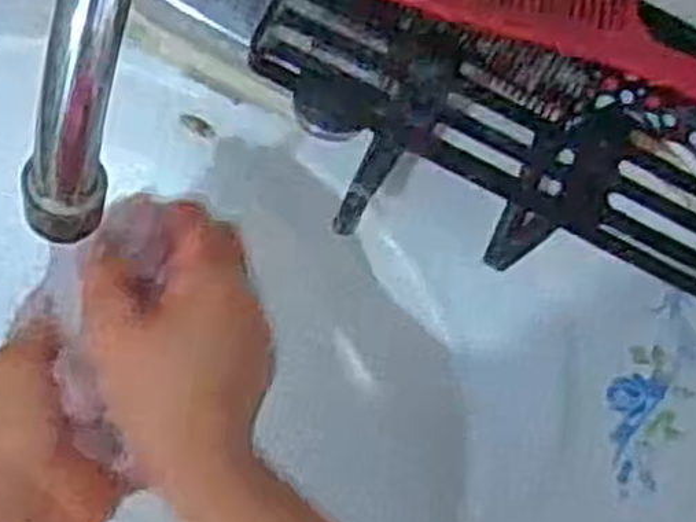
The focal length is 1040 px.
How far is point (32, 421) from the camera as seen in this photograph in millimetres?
387

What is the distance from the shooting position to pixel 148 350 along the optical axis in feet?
1.37

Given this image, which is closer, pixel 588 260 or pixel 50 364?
pixel 50 364

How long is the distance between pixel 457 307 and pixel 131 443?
183mm

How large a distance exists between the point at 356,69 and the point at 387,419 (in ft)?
0.69

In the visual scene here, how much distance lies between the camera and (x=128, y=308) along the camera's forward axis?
420 mm

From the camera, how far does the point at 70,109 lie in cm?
25.7

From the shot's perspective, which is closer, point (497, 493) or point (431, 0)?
point (431, 0)

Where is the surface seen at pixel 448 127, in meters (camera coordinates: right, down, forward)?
(0.038, -0.051, 0.404)

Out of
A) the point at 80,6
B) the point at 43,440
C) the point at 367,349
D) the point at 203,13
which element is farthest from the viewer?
the point at 367,349

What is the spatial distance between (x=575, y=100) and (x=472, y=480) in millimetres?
198

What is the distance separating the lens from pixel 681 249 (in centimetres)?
40.7

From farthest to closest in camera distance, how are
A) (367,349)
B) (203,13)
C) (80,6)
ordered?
(367,349) → (203,13) → (80,6)

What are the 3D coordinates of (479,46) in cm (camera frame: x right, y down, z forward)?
(5.1, -8.4, 41.2)

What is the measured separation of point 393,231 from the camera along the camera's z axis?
520 mm

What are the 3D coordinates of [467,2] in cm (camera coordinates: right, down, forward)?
(4.6, -10.1, 41.4)

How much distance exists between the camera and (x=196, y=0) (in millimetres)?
476

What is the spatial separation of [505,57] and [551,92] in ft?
0.07

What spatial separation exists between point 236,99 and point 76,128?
0.808ft

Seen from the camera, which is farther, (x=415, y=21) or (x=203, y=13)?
(x=203, y=13)

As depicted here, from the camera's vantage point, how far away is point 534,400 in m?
0.51

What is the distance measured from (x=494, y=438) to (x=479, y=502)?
1.24 inches

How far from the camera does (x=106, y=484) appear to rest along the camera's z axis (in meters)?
0.41
